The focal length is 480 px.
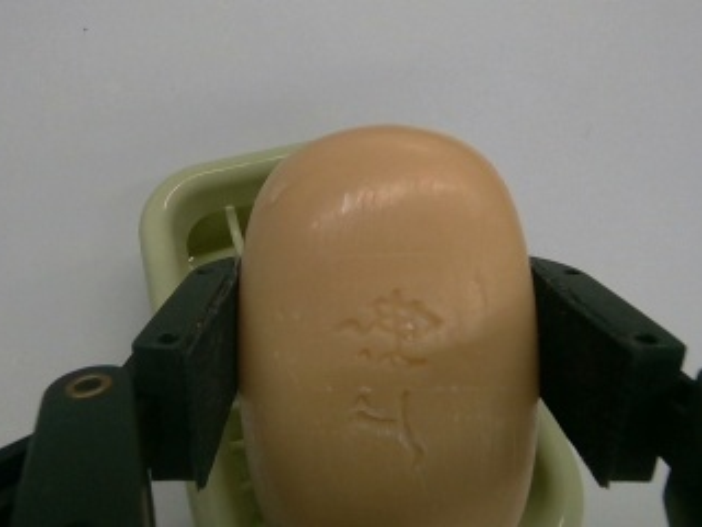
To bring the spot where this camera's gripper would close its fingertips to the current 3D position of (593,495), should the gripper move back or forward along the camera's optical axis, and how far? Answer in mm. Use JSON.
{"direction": "forward", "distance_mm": 26}

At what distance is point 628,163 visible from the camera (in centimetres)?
19.4

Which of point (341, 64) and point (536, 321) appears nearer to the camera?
point (536, 321)

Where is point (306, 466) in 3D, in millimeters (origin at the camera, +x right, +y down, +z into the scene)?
(-7, 33, 76)

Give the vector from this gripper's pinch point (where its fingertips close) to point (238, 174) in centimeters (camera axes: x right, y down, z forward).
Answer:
(-3.8, -3.2, 2.2)

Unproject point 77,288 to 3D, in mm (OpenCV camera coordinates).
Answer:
(-86, 8, 146)

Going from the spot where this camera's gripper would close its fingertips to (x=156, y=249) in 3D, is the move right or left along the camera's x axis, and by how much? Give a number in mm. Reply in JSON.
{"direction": "left", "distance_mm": 56}

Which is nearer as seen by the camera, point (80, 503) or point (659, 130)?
point (80, 503)

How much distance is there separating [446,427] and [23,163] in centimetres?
16.9

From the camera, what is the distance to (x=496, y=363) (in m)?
0.078

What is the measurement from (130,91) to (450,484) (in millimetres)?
179

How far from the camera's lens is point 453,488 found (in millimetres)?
75

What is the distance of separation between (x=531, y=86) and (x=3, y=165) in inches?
8.27

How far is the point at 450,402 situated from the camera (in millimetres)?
75

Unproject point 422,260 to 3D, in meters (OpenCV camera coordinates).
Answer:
(0.011, -0.001, 0.076)

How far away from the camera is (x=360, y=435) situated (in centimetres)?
7.4

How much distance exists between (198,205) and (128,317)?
43 mm

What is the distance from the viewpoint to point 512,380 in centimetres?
8.0

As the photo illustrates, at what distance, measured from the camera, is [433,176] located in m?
0.080

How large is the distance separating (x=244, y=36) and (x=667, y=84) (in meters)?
0.189

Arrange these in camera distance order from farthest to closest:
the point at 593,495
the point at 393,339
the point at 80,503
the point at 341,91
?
the point at 341,91 → the point at 593,495 → the point at 393,339 → the point at 80,503

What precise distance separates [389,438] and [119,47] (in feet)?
0.634

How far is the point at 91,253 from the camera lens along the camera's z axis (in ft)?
0.496

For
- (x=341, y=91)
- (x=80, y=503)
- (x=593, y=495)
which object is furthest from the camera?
(x=341, y=91)

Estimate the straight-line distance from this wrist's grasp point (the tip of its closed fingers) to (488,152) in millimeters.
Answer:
103

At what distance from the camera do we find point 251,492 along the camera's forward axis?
0.106m

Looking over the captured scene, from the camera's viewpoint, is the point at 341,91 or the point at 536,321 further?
the point at 341,91
